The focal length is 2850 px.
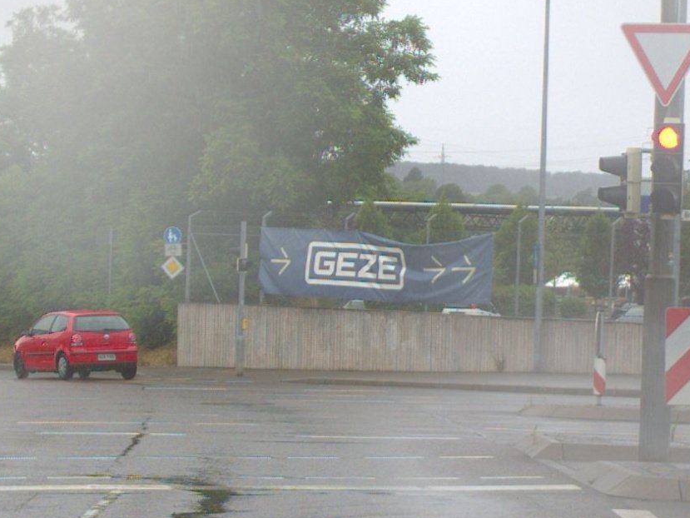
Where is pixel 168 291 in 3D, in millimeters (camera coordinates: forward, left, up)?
(71080, 4406, -791)

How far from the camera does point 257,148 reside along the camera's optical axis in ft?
222

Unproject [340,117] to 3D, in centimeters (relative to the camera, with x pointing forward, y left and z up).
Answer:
(6863, 12, 339)

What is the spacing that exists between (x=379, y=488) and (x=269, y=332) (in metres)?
38.5

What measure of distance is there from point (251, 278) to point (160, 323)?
527 centimetres

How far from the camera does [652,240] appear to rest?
25.5 m

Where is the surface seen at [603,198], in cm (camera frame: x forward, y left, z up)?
(2193, -198, 46)

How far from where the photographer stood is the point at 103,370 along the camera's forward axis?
2320 inches

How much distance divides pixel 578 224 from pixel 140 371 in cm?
3800

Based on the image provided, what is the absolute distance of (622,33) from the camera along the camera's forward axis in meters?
25.6

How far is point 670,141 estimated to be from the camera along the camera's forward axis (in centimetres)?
2194

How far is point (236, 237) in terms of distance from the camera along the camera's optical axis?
220 ft

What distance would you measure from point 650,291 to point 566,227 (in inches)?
148

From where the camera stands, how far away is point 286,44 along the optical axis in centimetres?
6812

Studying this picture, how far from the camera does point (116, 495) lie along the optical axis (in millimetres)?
21125

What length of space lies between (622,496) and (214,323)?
44915mm

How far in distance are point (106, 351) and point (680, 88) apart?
113 ft

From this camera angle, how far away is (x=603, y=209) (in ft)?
72.2
